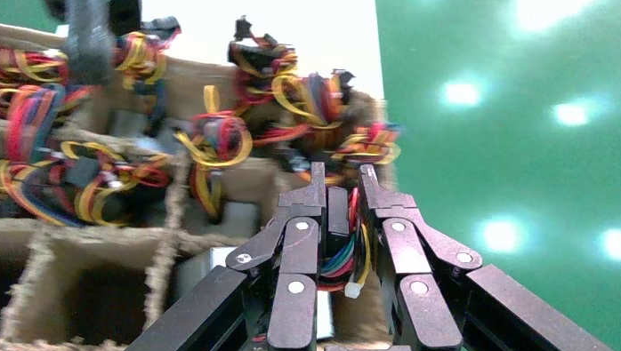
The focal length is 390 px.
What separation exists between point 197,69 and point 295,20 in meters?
0.456

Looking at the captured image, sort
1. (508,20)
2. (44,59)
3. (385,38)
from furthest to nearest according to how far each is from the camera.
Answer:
(508,20)
(385,38)
(44,59)

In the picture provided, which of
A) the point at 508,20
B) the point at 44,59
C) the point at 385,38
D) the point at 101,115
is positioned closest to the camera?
the point at 44,59

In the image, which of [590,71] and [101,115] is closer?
[101,115]

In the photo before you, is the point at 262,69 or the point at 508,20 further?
the point at 508,20

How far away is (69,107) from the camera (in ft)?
1.067

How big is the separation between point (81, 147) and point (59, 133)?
1.10 inches

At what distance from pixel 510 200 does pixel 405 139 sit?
1.722ft

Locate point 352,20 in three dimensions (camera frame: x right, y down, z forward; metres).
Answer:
(0.090, -0.327, 0.816)

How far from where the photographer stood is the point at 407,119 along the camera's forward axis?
168.1cm

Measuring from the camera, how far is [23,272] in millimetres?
372

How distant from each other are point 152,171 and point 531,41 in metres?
2.355

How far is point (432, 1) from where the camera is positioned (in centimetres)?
203.2

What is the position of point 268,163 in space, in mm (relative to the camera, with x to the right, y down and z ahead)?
(-40, -12, 370)

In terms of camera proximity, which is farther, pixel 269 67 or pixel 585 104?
pixel 585 104

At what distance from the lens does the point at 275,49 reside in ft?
1.180

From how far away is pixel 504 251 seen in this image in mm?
1531

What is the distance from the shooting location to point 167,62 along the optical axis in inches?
14.29

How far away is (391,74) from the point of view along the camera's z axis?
1759mm

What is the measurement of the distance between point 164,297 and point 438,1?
2170 millimetres

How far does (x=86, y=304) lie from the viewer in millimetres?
392

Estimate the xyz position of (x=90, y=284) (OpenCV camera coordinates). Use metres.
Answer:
(-0.222, 0.110, 0.392)

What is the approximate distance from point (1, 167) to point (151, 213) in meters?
0.123
